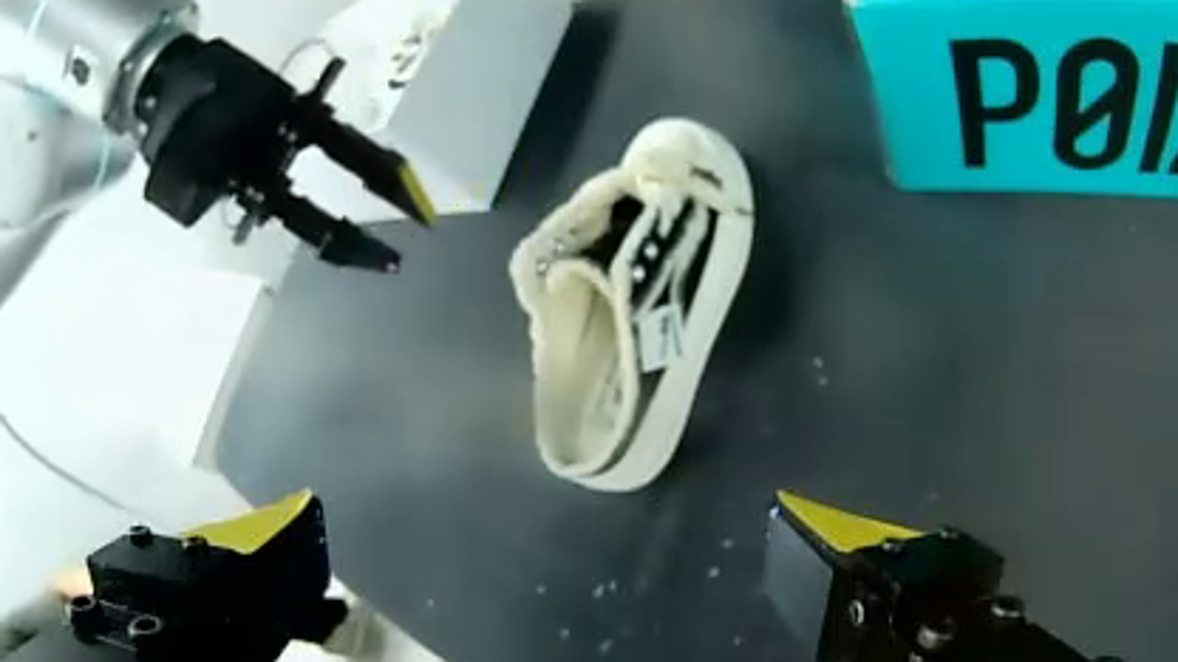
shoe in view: Yes.
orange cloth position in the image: Orange cloth not found.
